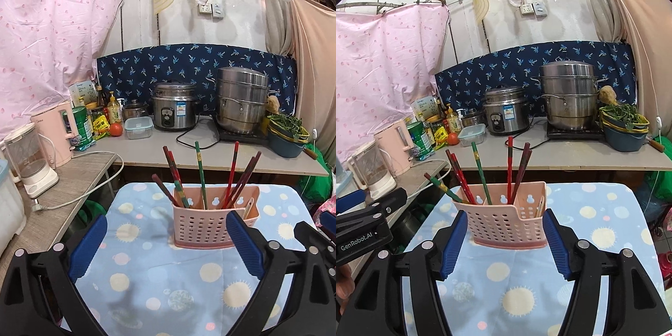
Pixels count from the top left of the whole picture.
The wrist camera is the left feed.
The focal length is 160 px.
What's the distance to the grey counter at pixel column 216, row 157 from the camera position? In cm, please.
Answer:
About 63.4 cm from the camera.
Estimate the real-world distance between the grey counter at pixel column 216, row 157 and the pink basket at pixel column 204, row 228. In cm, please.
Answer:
Around 39.0 cm, point to point.
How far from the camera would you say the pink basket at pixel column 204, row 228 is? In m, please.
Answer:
Depth: 0.305 m.
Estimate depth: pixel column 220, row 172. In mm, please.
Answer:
That's 615 mm.
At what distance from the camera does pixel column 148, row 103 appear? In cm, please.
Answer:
Its depth is about 110.7 cm.
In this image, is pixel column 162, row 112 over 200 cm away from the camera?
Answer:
no
